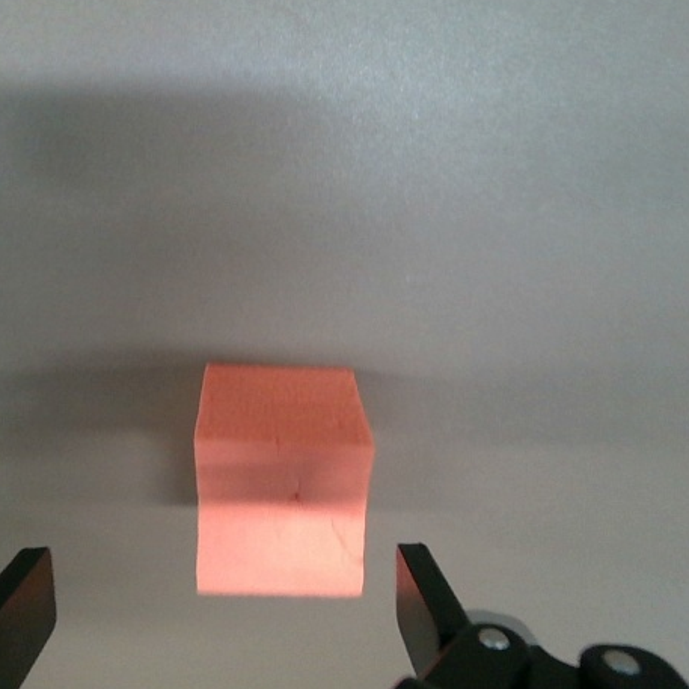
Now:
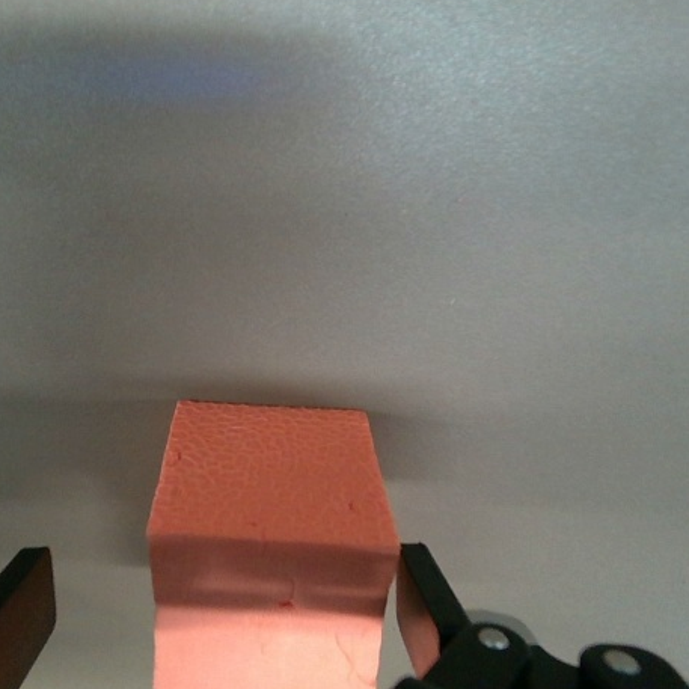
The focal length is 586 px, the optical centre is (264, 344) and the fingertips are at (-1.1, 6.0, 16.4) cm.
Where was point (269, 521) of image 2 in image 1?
[280, 434]
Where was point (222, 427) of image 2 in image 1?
[243, 379]
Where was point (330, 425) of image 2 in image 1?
[325, 378]
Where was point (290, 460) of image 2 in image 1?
[294, 399]
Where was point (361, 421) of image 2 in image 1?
[348, 375]
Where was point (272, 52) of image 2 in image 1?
[264, 101]
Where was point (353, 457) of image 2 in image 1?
[342, 397]
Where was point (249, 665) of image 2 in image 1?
[268, 549]
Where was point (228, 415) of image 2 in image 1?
[246, 371]
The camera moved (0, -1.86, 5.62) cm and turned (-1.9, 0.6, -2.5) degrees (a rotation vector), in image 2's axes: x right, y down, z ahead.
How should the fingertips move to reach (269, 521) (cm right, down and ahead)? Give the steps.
Match in image 1: (280, 434)
Lens distortion: small
Corrected for the turn = (280, 434) rotated by (1.9, -0.6, 2.5) degrees = (270, 415)
Disparity in y = 415 - 521 = -106 px
Pixels from centre = 415 - 344 = 71 px
Depth = (focal length * move down - pixels from centre * move ahead) / disparity = (586 * (-1.86) - 71 * 5.62) / (-106) = (-1089.96 - 399.02) / (-106) = -1488.98 / (-106) = 14.0 cm
Right of the camera = (x - centre x) * depth / focal length = (269 - 264) * 14.0 / 586 = 0.1 cm
Down from the camera = (y - centre y) * depth / focal length = (521 - 344) * 14.0 / 586 = 4.2 cm
Offset = (right, down, depth) - fingertips = (0.1, 4.2, 14.0) - (-1.1, 6.0, 16.4) = (1.2, -1.8, -2.4) cm
Between the fingers? no
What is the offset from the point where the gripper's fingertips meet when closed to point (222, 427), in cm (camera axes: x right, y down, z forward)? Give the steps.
Match in image 1: (243, 379)
Lens distortion: small
Corrected for the turn = (243, 379) rotated by (1.9, -0.6, 2.5) degrees = (236, 358)
Disparity in y = 358 - 427 = -69 px
Pixels from centre = 358 - 344 = 14 px
Depth = (focal length * move down - pixels from centre * move ahead) / disparity = (586 * (-1.86) - 14 * 5.62) / (-69) = (-1089.96 - 78.68) / (-69) = -1168.64 / (-69) = 16.9 cm
Right of the camera = (x - centre x) * depth / focal length = (222 - 264) * 16.9 / 586 = -1.2 cm
Down from the camera = (y - centre y) * depth / focal length = (427 - 344) * 16.9 / 586 = 2.4 cm
Offset = (right, down, depth) - fingertips = (-1.2, 2.4, 16.9) - (-1.1, 6.0, 16.4) = (-0.1, -3.6, 0.5) cm
Between the fingers? no
